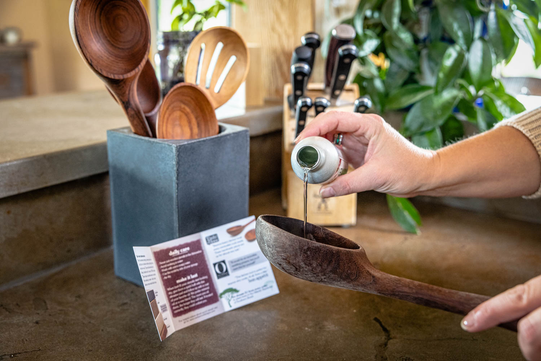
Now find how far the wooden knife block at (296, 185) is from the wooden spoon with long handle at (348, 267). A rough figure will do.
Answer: 0.39 m
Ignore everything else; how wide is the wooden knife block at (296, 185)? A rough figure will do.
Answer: 0.11 m
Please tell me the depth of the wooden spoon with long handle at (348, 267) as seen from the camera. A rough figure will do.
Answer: 0.71 m
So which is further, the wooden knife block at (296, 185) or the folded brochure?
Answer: The wooden knife block
